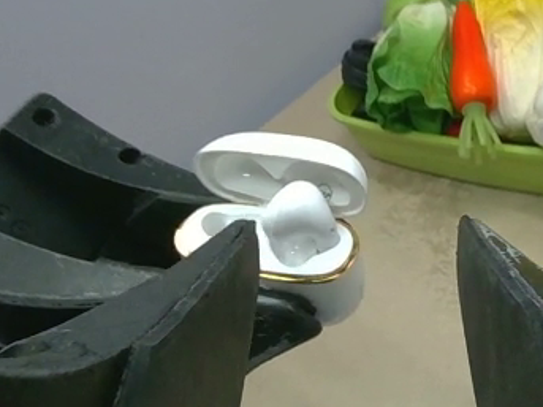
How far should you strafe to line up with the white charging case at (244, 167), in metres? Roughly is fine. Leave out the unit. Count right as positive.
-0.03
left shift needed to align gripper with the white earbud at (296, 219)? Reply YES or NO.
YES
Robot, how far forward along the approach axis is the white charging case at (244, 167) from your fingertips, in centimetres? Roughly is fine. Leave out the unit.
3
